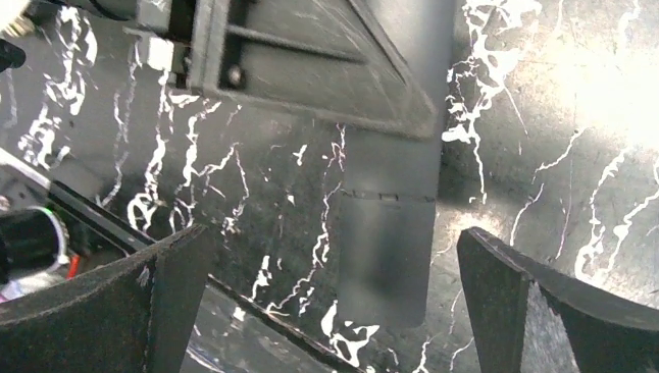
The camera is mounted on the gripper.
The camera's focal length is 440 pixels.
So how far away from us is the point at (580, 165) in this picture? 253 millimetres
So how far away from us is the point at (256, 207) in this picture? 352 millimetres
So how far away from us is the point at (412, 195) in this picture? 172 millimetres
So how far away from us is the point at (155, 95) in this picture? 377 millimetres
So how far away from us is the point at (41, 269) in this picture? 417 millimetres
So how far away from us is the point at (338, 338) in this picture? 338 millimetres
